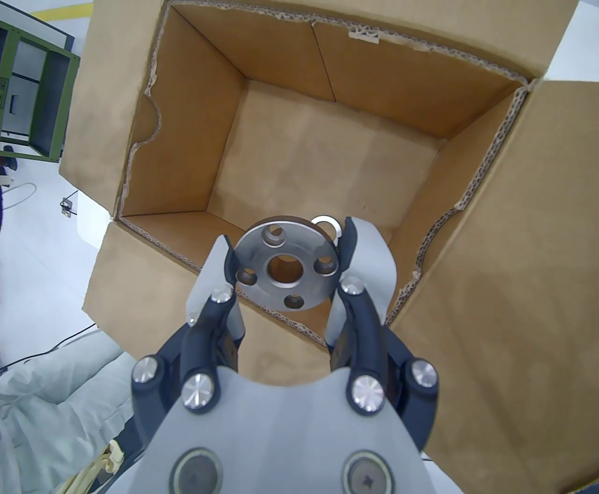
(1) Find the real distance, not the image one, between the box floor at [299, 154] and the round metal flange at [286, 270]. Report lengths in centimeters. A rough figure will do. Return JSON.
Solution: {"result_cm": 24}
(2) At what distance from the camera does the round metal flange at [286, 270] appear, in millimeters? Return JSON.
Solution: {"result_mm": 125}
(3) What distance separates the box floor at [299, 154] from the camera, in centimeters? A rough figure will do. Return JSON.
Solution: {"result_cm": 32}
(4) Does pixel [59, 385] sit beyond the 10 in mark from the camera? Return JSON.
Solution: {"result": true}
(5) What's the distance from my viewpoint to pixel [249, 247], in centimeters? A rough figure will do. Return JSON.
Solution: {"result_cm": 11}
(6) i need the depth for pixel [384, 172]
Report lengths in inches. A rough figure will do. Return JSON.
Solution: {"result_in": 11}
